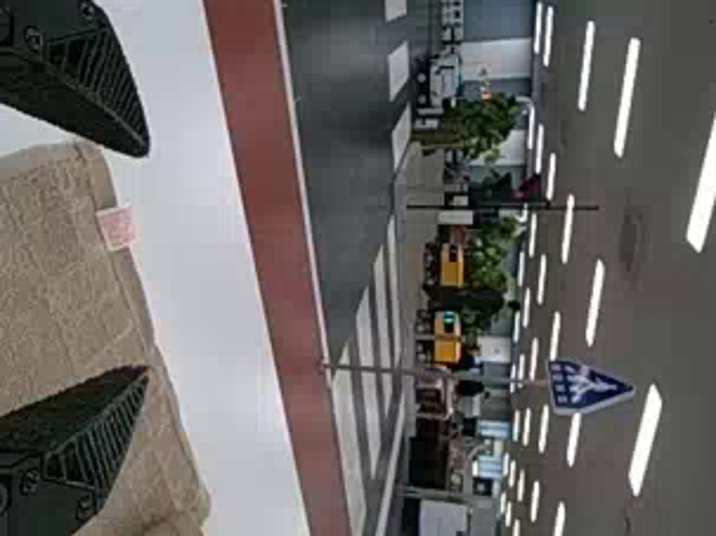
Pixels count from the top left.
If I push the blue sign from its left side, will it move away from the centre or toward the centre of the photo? Away from the centre
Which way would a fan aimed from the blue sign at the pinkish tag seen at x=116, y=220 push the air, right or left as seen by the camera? Left
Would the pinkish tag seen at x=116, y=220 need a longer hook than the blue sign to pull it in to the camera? No
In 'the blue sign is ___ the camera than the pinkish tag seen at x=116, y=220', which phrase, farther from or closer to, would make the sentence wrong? Closer to
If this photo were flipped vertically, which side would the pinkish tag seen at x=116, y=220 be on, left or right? Left
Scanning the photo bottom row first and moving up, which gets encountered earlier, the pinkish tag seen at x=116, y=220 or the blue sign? The blue sign
